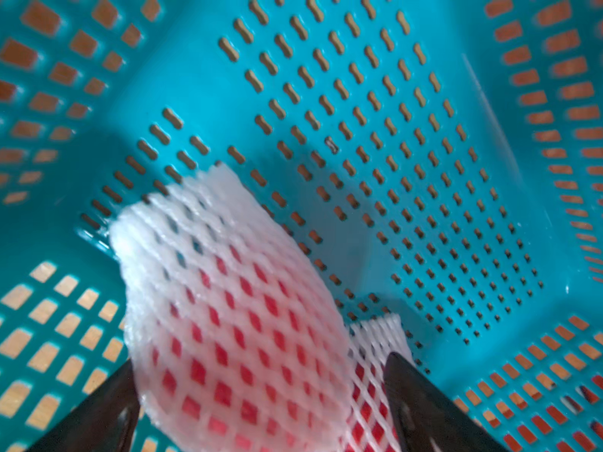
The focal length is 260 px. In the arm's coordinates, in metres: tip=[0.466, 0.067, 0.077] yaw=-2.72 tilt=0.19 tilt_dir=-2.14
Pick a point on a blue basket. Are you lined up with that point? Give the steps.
Blue basket: at (344, 60)
Going straight down, the gripper lands at: (252, 277)
Offset right in the image ~ 0.043 m
Offset up in the image ~ 0.105 m
Image right, in the arm's axes = (cos(yaw), sin(yaw)) = (cos(-2.72), sin(-2.72)) = (-0.912, -0.409)
Image up, in the arm's axes = (-sin(yaw), cos(yaw)) = (0.409, -0.912)
Move = offset right * image right + offset up * image up = 0.043 * (-0.912, -0.409) + 0.105 * (0.409, -0.912) = (0.004, -0.113) m
New position = tip + move = (0.466, 0.067) + (0.004, -0.113) = (0.470, -0.046) m
Length of the move = sqrt(0.004**2 + (-0.113)**2) = 0.113 m
Lined up (within 0.02 m)? 0.113 >= 0.02, so no
